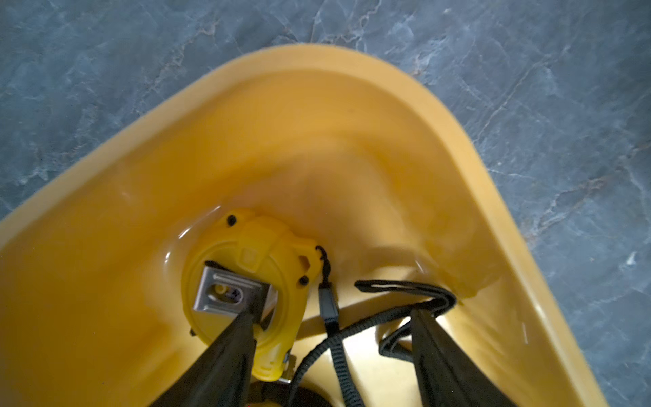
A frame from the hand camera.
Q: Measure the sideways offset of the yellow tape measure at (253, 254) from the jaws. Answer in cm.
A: left by 3.4 cm
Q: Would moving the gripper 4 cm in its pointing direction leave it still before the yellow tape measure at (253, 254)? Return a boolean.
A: false
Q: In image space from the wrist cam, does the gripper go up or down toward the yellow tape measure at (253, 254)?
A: up
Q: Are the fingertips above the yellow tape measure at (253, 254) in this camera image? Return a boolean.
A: false
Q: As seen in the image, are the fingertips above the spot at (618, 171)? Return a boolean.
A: false
